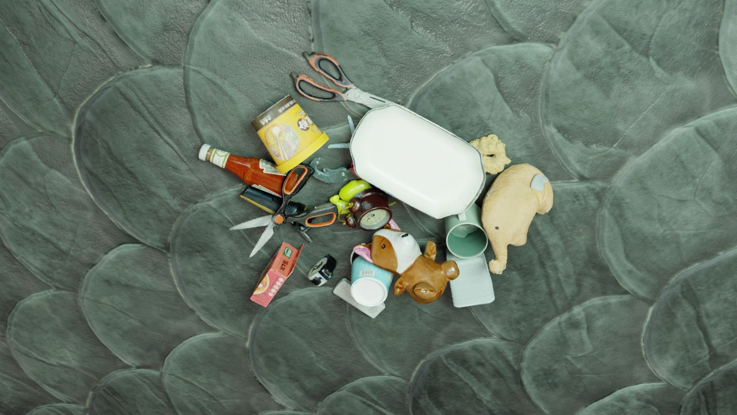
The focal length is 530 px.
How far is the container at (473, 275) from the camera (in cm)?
115.6
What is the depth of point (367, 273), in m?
1.11
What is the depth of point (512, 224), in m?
0.98
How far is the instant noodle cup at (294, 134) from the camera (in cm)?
102.3
